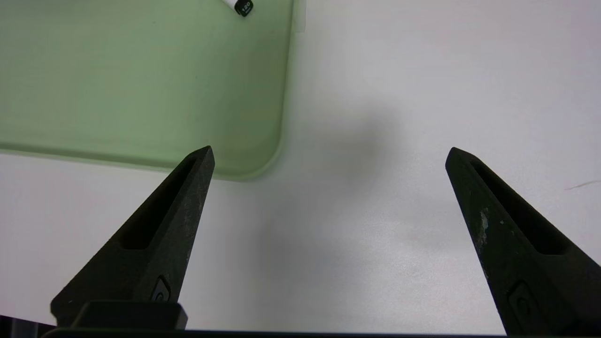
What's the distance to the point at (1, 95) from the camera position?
25.5 centimeters

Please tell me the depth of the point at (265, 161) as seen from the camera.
22.3 centimeters

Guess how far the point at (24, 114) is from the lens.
25.2 centimeters

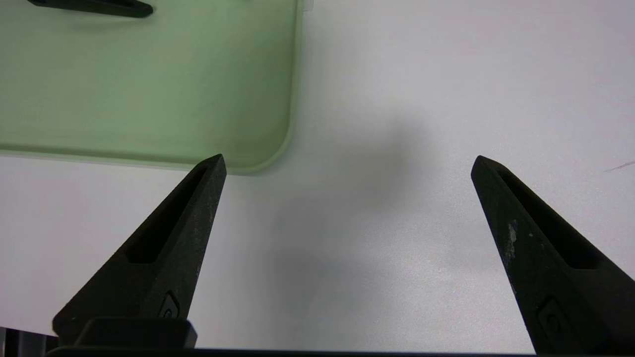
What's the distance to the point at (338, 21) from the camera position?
21.1 centimeters

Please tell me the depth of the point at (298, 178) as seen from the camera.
21.8 centimeters

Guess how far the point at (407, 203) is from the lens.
20.7 centimeters

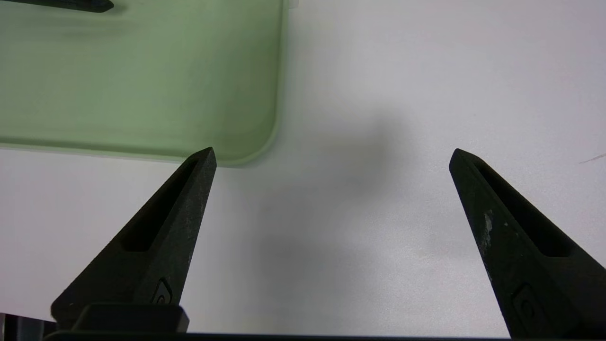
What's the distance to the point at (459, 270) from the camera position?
20.0 centimeters

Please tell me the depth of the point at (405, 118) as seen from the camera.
20.2 centimeters

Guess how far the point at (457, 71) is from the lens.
19.6 centimeters

